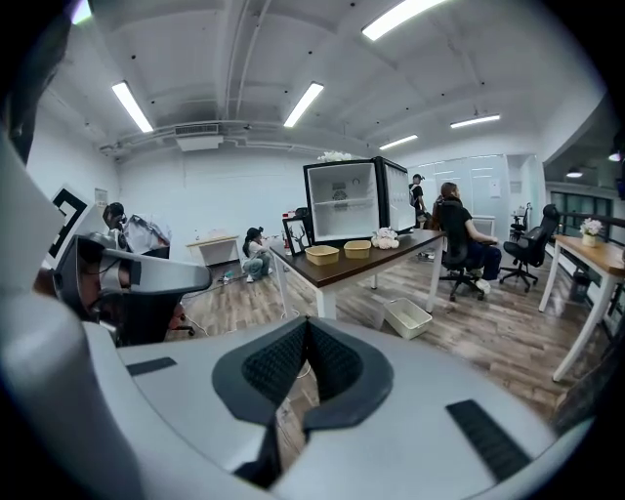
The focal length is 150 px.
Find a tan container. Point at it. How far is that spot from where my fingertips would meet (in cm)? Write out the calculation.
Where the fingertips would meet: pixel (300, 315), depth ≈ 10.7 cm
Tan container: pixel (356, 249), depth ≈ 60.9 cm
Forward = object depth − fingertip depth = 60.9 − 10.7 = 50.2 cm
Right of the fingertips ≈ 20.7 cm
Down from the fingertips ≈ -3.7 cm
Total distance = √(forward² + right² + down²) = √(50.2² + 20.7² + (-3.7)²) = 54.4 cm
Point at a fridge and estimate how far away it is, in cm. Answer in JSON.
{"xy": [337, 211], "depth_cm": 102.5}
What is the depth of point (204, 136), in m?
2.29
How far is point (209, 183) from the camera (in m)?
2.98
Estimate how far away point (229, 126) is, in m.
2.52
